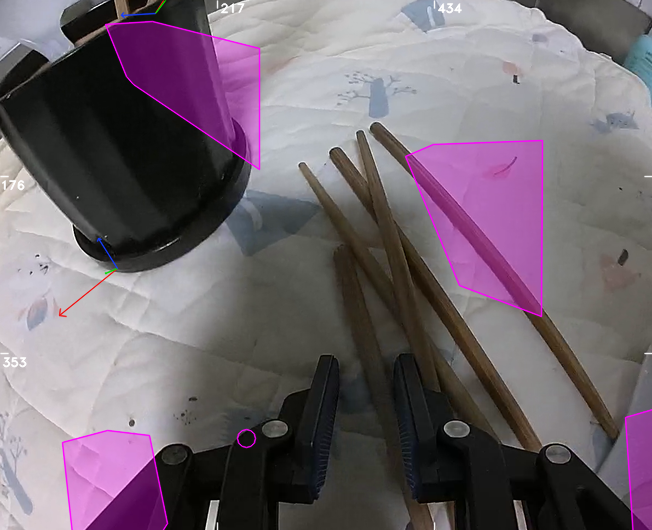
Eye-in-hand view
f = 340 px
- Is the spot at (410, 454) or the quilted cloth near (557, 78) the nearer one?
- the spot at (410, 454)
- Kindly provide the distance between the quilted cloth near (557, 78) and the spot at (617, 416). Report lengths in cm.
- ~29.5 centimetres
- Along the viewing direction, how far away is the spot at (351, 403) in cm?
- ~11.9 centimetres
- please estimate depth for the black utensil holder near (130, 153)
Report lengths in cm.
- ~10.5 centimetres
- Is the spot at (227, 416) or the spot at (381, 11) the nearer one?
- the spot at (227, 416)
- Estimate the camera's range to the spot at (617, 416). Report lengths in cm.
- ~10.0 centimetres
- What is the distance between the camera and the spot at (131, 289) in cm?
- ~14.7 centimetres
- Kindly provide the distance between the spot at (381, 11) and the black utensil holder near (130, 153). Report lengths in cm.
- ~25.3 centimetres
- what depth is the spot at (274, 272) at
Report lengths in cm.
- ~14.8 centimetres
